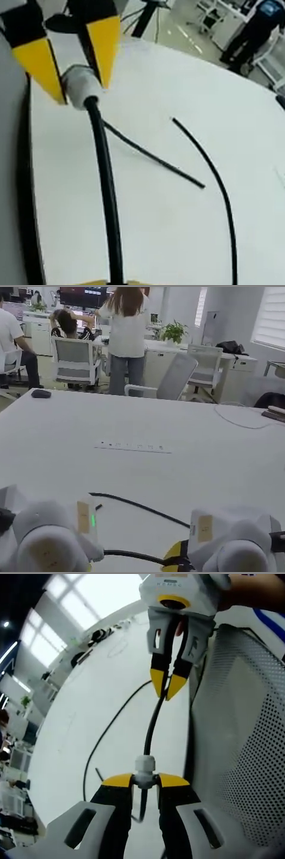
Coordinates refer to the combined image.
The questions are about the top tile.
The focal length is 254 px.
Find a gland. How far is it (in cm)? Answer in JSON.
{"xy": [82, 90], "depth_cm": 14.1}
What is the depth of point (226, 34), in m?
3.862
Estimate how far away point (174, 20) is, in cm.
402.3
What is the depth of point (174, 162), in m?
0.413
